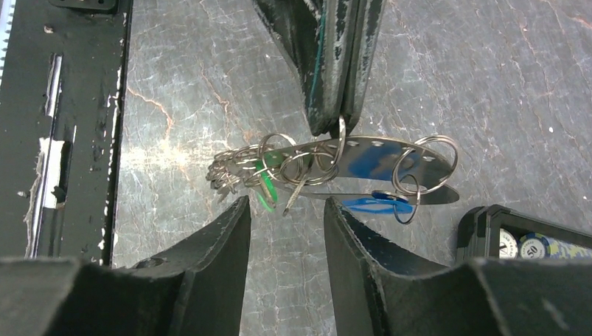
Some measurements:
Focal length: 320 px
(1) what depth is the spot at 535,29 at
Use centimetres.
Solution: 48.1cm.
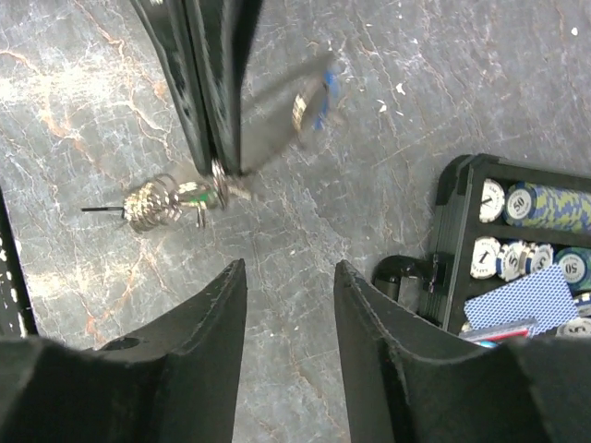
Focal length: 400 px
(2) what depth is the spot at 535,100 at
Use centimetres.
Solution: 40.5cm.
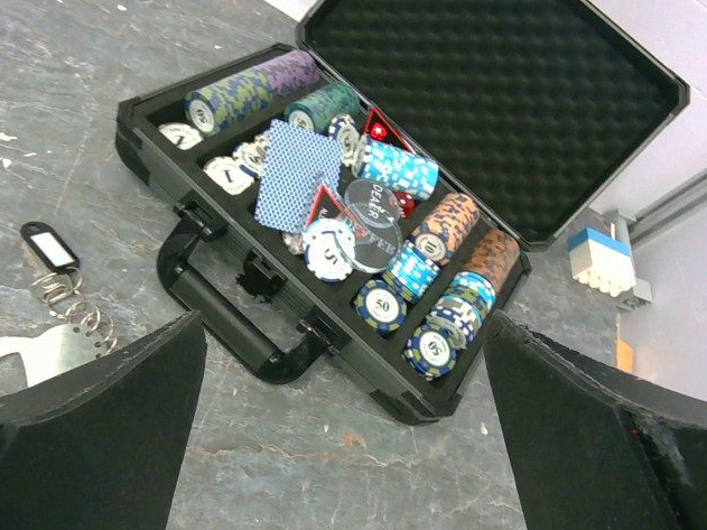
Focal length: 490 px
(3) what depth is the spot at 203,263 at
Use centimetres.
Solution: 38.2cm.
